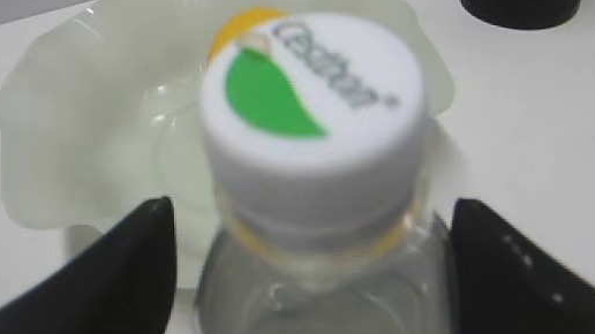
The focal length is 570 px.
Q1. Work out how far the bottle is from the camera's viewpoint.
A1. About 8.5 centimeters from the camera.

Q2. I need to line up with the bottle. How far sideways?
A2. My estimate is 0.2 centimeters to the right.

